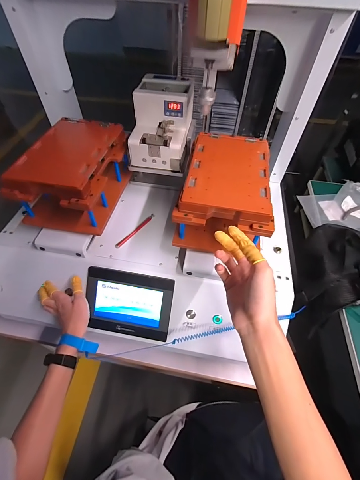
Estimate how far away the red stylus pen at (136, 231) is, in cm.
61.6
